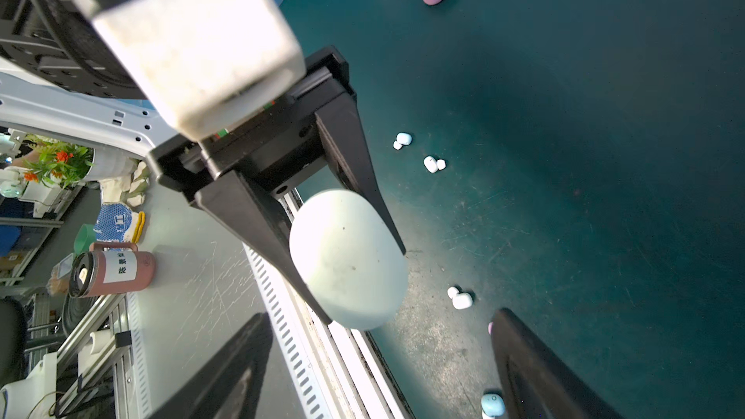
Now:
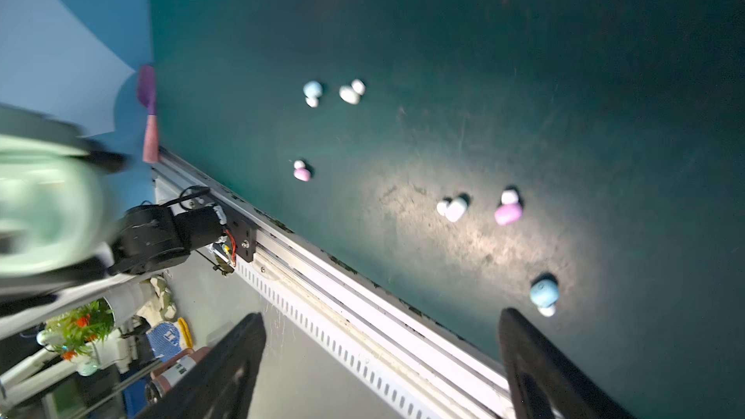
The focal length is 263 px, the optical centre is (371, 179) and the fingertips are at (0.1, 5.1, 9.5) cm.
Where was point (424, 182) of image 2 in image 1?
[448, 264]
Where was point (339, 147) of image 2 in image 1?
[396, 190]
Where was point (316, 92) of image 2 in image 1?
[405, 141]
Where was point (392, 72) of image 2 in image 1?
[472, 173]
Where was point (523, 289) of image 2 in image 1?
[476, 392]
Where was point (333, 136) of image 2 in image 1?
[397, 180]
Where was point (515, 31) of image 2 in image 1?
[572, 217]
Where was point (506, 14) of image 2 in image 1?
[573, 201]
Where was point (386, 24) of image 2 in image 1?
[487, 141]
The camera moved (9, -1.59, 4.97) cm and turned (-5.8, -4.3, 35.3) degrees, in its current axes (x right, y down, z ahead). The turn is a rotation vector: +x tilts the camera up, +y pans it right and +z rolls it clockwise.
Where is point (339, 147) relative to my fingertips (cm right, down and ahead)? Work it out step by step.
Match in image 1: (396, 190)
Lens distortion: small
With the camera's turn undone = (396, 190) rotated by (5.8, 4.3, -35.3) degrees = (409, 142)
Parallax in x = 409 - 339 = 70 px
Pixels from centre = 409 - 371 = 38 px
Depth = (focal length * move right - pixels from centre * move ahead) / parallax = (263 * 9 - 38 * 4.97) / 70 = (2367 - 188.86) / 70 = 2178.14 / 70 = 31.1 cm
Right of the camera: about -3.8 cm
Down from the camera: about -3.6 cm
Offset = (right, down, depth) - fingertips = (-3.8, -3.6, 31.1) - (0.1, 5.1, 9.5) = (-3.9, -8.7, 21.6) cm
If I closed now, would that point be between the fingertips? no
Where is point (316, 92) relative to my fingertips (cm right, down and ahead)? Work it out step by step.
Match in image 1: (405, 141)
Lens distortion: small
With the camera's turn undone = (405, 141) rotated by (5.8, 4.3, -35.3) degrees = (388, 95)
Parallax in x = 388 - 316 = 72 px
Pixels from centre = 388 - 371 = 17 px
Depth = (focal length * move right - pixels from centre * move ahead) / parallax = (263 * 9 - 17 * 4.97) / 72 = (2367 - 84.49) / 72 = 2282.51 / 72 = 31.7 cm
Right of the camera: about -6.6 cm
Down from the camera: about -9.8 cm
Offset = (right, down, depth) - fingertips = (-6.6, -9.8, 31.7) - (0.1, 5.1, 9.5) = (-6.7, -14.9, 22.2) cm
If I closed now, would that point be between the fingertips? no
